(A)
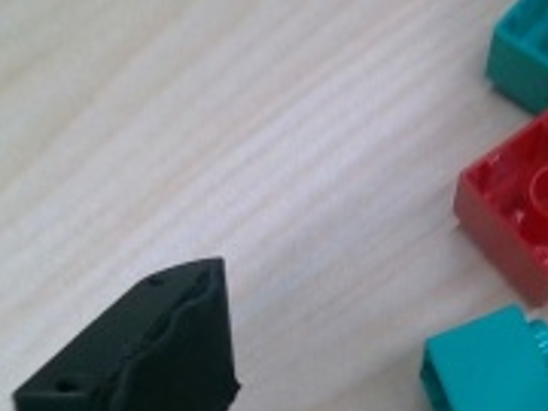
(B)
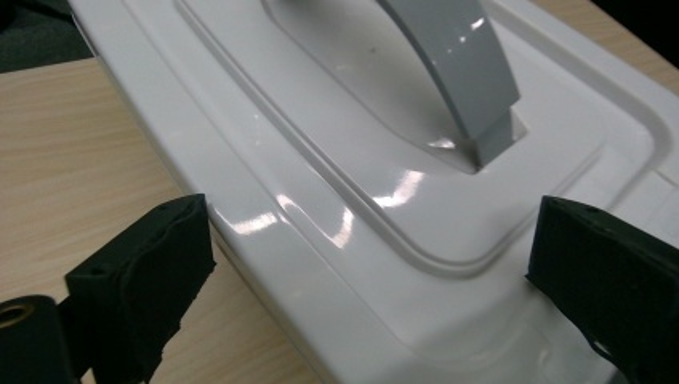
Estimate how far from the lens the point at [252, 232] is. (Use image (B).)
The camera is 3.8 inches from the point at [252, 232].

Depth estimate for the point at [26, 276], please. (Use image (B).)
The camera is 8.1 inches from the point at [26, 276].

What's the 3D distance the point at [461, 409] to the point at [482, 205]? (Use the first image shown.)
Somewhere around 1.8 inches.

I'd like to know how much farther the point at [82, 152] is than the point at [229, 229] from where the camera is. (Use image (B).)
Something like 6.2 inches.

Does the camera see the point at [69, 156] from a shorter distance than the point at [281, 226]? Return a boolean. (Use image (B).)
False

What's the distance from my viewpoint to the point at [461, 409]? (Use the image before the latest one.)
Looks like 4.3 inches.

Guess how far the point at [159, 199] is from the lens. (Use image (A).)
The point at [159, 199] sits about 6.8 inches away.

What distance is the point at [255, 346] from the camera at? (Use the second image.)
Somewhere near 7.8 inches.

